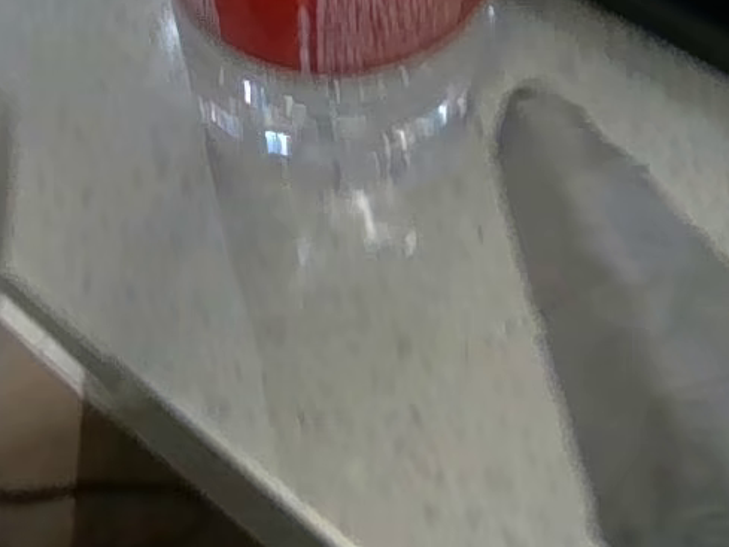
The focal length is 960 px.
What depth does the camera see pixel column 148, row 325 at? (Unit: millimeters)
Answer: Close to 224 mm.
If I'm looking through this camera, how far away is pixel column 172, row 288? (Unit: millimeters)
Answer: Roughly 226 mm.
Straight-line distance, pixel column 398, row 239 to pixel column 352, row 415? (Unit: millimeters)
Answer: 43 mm or so.
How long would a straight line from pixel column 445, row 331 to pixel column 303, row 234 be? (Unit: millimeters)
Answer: Approximately 39 mm.
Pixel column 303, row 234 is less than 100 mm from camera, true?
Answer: No
